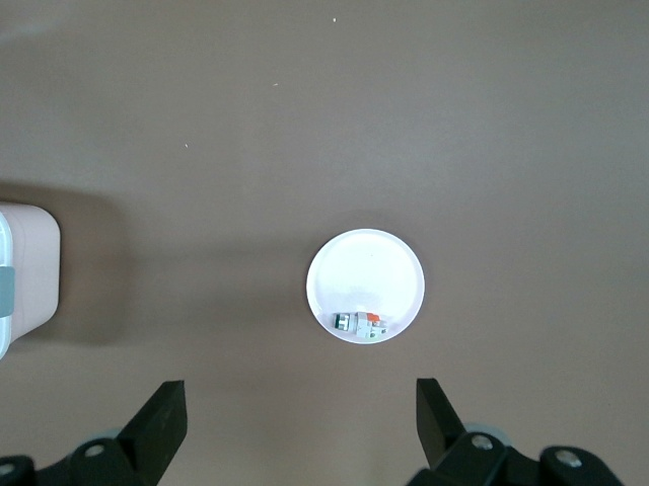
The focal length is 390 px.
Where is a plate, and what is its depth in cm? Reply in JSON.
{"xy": [366, 270], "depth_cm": 62.8}
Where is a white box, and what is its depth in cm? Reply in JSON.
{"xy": [30, 233], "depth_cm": 54.6}
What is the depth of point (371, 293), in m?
0.632
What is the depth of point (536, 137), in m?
0.600
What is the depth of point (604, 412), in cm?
65.4
